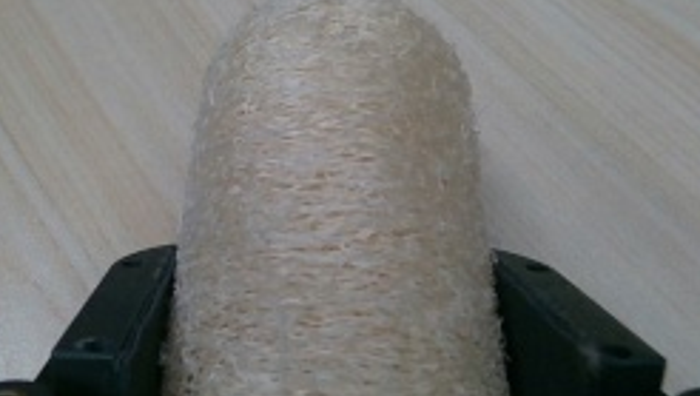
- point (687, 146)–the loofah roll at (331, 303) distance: 11 cm
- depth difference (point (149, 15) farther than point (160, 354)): 8 cm
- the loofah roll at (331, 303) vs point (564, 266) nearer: The loofah roll at (331, 303)
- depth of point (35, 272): 12 cm
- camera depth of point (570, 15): 16 cm
